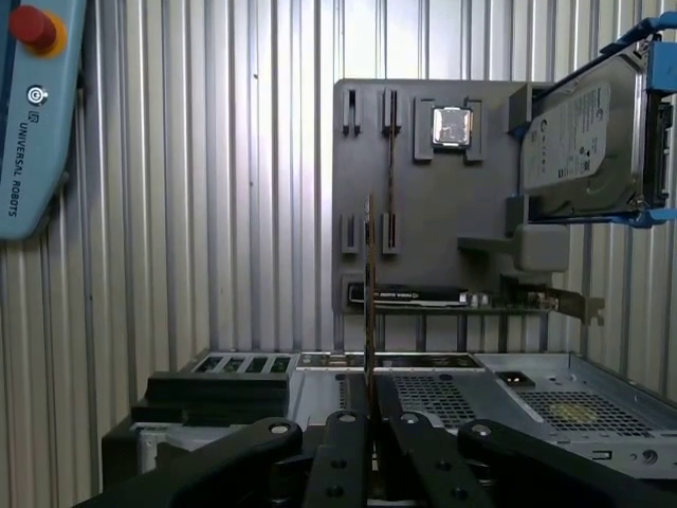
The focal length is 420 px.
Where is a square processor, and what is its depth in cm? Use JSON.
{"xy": [452, 122], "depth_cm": 36.7}
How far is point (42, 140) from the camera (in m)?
0.346
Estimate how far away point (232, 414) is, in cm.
24.6
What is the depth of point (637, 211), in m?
0.244
